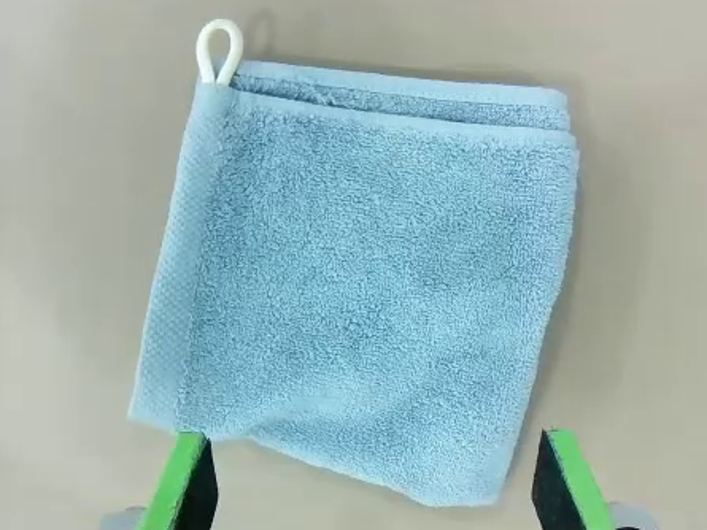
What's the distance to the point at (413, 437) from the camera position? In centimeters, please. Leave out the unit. 23.3
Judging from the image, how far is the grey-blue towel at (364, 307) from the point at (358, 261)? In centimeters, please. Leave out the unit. 2.0
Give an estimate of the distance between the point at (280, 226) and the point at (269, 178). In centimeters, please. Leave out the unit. 2.2
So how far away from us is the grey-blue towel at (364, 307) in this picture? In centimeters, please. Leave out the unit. 24.2
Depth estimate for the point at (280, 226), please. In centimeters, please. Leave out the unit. 25.1
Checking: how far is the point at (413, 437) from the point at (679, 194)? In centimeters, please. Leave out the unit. 15.5
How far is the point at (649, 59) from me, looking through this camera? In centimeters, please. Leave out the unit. 22.0
